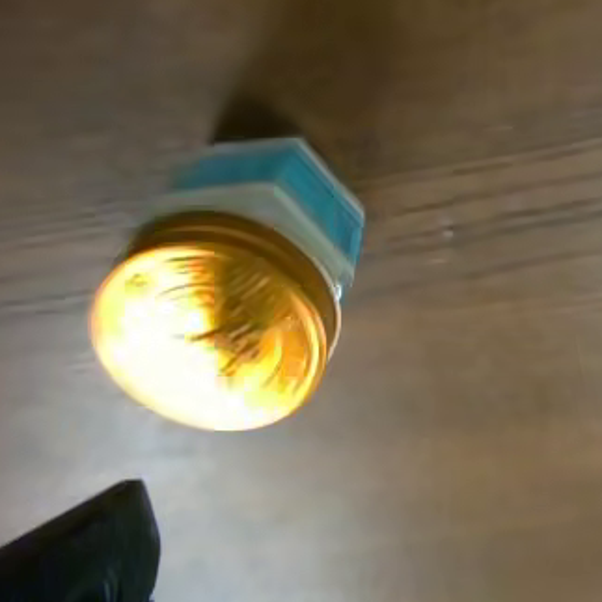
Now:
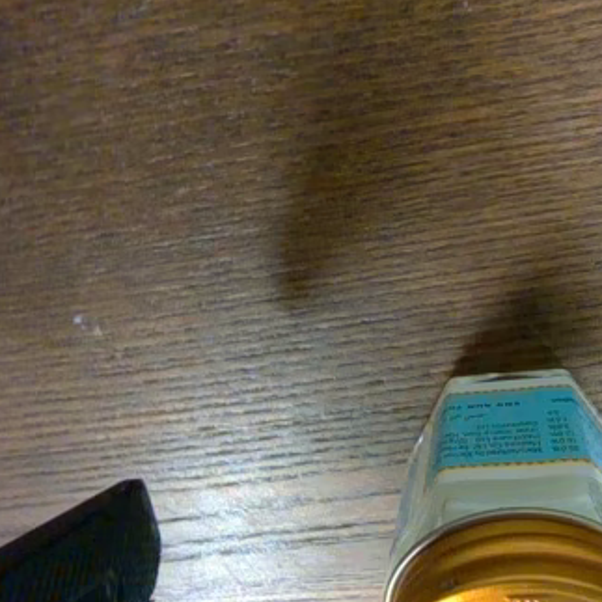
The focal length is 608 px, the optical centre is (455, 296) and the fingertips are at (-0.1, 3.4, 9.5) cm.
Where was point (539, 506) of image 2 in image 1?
[229, 208]
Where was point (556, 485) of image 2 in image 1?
[246, 197]
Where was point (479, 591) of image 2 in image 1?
[164, 250]
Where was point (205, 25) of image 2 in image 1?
out of view
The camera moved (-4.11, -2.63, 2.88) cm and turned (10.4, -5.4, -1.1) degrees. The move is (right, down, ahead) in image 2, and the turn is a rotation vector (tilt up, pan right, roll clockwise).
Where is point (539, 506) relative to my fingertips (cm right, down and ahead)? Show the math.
Same point in image 1: (229, 208)
Lens distortion: small
Without the rotation = (229, 208) rotated by (-10.4, 5.4, 1.1) degrees = (295, 316)
Parallax in x = 295 - 539 = -244 px
Pixels from centre = 295 - 455 = -160 px
Depth = (focal length * move right - pixels from centre * move ahead) / parallax = (608 * (-4.11) - (-160) * 2.88) / (-244) = (-2498.88 - (-460.8)) / (-244) = -2038.08 / (-244) = 8.4 cm
Right of the camera = (x - centre x) * depth / focal length = (539 - 455) * 8.4 / 608 = 1.2 cm
Down from the camera = (y - centre y) * depth / focal length = (506 - 296) * 8.4 / 608 = 2.9 cm
Offset = (right, down, depth) - fingertips = (1.2, 2.9, 8.4) - (-0.1, 3.4, 9.5) = (1.3, -0.5, -1.1) cm
Is that point where the fingertips would close? yes
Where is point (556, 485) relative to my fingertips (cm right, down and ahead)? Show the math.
Same point in image 1: (246, 197)
Lens distortion: small
Without the rotation = (246, 197) rotated by (-10.4, 5.4, 1.1) degrees = (311, 306)
Parallax in x = 311 - 556 = -245 px
Pixels from centre = 311 - 455 = -144 px
Depth = (focal length * move right - pixels from centre * move ahead) / parallax = (608 * (-4.11) - (-144) * 2.88) / (-245) = (-2498.88 - (-414.72)) / (-245) = -2084.16 / (-245) = 8.5 cm
Right of the camera = (x - centre x) * depth / focal length = (556 - 455) * 8.5 / 608 = 1.4 cm
Down from the camera = (y - centre y) * depth / focal length = (485 - 296) * 8.5 / 608 = 2.6 cm
Offset = (right, down, depth) - fingertips = (1.4, 2.6, 8.5) - (-0.1, 3.4, 9.5) = (1.5, -0.8, -1.0) cm
Is that point where the fingertips would close? maybe
